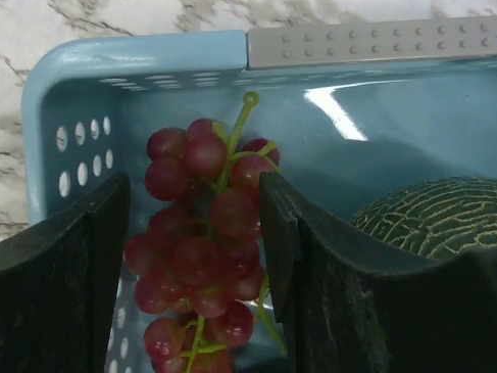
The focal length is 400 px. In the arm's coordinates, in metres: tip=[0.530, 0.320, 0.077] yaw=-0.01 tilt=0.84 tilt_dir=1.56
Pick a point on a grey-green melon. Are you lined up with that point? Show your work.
Grey-green melon: pixel (450, 215)
Where the gripper would land if lowered vertically: (195, 171)
Error right in the picture ≈ 0.088 m
Error up in the picture ≈ -0.011 m
Picture right, in the arm's axes = (cos(yaw), sin(yaw)) = (cos(-0.01), sin(-0.01)) = (1.000, -0.010)
Picture up, in the arm's axes = (-sin(yaw), cos(yaw)) = (0.010, 1.000)
Move = error right × picture right + error up × picture up = 0.088 × (1.000, -0.010) + (-0.011) × (0.010, 1.000) = (0.088, -0.012) m
New position = tip + move = (0.530, 0.320) + (0.088, -0.012) = (0.618, 0.308) m
Length of the move = √(0.088² + (-0.012)²) = 0.089 m
Lined up (within 0.02 m)? 0.089 ≥ 0.02, so no
